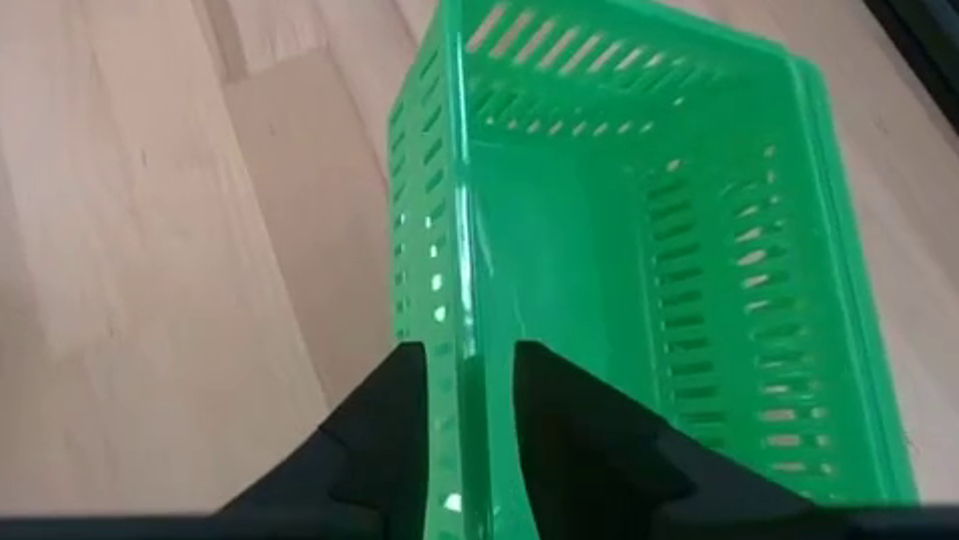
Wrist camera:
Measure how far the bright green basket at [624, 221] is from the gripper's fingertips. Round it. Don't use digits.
ten centimetres

